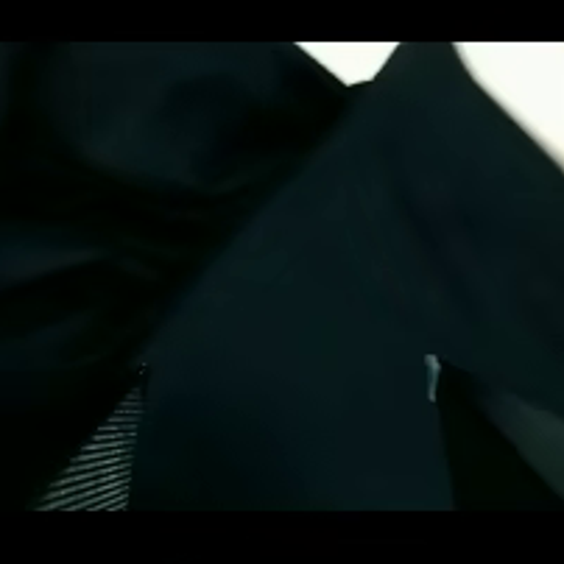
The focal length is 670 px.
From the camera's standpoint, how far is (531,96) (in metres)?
0.31

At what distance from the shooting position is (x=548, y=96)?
12.18 inches

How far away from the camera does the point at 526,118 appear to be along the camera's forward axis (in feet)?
1.02

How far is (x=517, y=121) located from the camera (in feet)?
1.02
